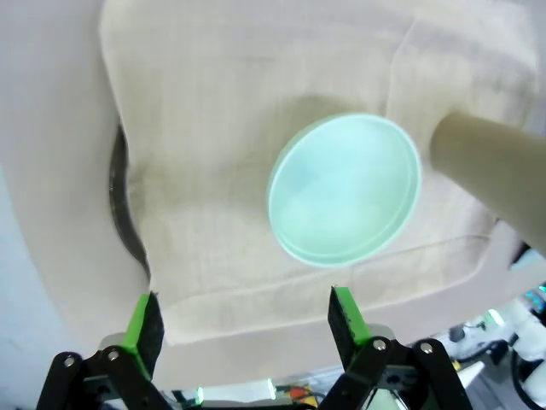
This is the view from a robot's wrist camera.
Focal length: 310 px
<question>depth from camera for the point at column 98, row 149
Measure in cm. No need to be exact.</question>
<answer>20 cm</answer>
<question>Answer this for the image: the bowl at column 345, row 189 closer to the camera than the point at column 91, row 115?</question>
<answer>No</answer>
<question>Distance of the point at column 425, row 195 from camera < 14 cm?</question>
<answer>No</answer>
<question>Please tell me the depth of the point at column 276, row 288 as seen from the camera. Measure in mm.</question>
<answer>300 mm</answer>
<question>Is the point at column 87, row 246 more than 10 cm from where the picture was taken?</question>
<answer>Yes</answer>
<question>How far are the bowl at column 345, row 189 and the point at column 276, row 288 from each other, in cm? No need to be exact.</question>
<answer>13 cm</answer>
